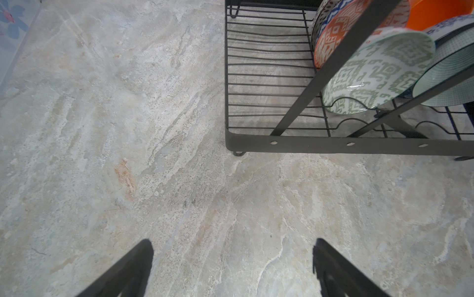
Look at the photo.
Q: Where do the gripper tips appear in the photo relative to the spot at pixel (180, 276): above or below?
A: Above.
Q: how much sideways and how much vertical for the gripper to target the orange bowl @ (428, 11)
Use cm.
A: Right 31.5 centimetres, then up 15.5 centimetres.
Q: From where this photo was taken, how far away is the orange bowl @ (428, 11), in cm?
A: 26.8 centimetres.
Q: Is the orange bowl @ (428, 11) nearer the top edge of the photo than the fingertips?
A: Yes.
